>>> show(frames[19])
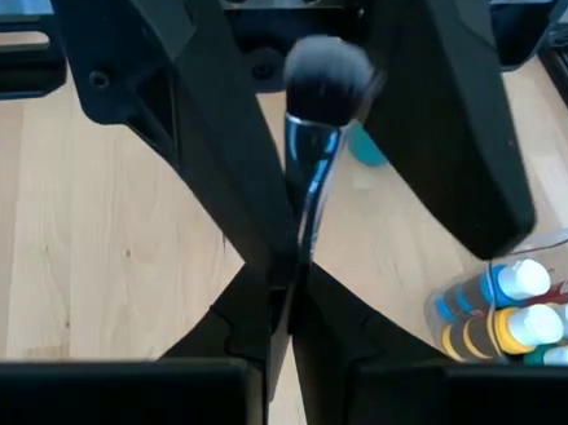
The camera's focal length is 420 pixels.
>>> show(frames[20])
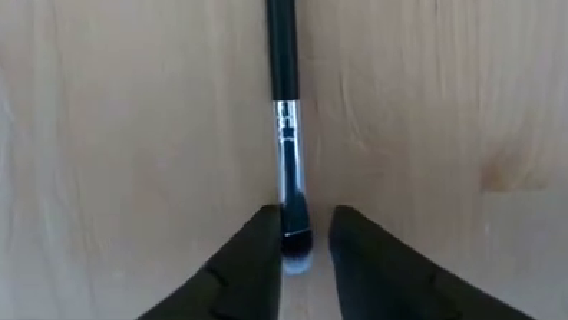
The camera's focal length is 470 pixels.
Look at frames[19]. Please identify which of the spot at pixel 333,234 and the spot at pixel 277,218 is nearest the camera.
Between the spot at pixel 333,234 and the spot at pixel 277,218, the lens is nearest to the spot at pixel 277,218.
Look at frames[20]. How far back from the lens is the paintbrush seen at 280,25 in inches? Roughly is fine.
The distance from the camera to the paintbrush seen at 280,25 is 3 in.
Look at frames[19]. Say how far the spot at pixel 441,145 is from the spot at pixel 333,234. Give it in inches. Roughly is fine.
The spot at pixel 441,145 and the spot at pixel 333,234 sit about 14 in from each other.
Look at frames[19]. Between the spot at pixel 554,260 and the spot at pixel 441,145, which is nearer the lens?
Measured from the camera, the closer of the spot at pixel 441,145 and the spot at pixel 554,260 is the spot at pixel 441,145.
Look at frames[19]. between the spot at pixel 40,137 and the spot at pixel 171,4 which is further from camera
Of the two, the spot at pixel 40,137 and the spot at pixel 171,4, the farther is the spot at pixel 40,137.
